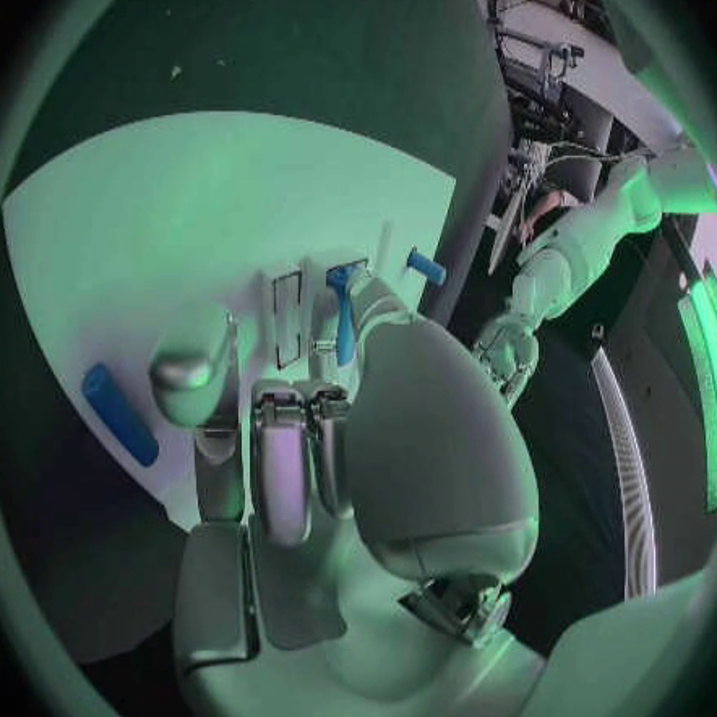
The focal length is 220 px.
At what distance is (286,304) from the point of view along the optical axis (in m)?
0.12

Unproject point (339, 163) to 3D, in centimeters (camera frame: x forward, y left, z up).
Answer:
(11.6, 1.2, 9.8)

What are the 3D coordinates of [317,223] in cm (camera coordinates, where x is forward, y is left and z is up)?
(12.6, 2.6, 6.8)

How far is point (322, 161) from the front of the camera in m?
0.11

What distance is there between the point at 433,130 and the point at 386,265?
12.5 centimetres

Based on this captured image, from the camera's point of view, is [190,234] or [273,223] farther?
[273,223]

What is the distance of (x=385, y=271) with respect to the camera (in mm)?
212

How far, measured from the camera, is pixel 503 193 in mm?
1083

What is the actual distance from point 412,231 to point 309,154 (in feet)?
0.51

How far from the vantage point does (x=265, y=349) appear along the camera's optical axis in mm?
142

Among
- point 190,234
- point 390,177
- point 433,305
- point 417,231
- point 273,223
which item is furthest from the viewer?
point 433,305

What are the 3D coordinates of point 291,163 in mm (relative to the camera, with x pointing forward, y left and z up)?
(94, 35, 82)

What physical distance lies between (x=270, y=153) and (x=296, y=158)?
0.02m

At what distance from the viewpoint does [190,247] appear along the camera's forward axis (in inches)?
2.98

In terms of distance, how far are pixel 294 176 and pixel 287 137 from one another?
18 millimetres

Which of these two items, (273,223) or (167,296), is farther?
(273,223)

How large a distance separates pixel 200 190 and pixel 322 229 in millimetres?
78

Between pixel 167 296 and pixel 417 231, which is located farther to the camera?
pixel 417 231

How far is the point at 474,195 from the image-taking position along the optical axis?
0.35 metres

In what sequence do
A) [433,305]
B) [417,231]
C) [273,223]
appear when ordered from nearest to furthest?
[273,223] → [417,231] → [433,305]

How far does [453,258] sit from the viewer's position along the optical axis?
16.29 inches

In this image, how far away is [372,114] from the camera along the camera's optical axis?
0.365 ft

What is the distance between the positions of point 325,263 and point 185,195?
0.10 m
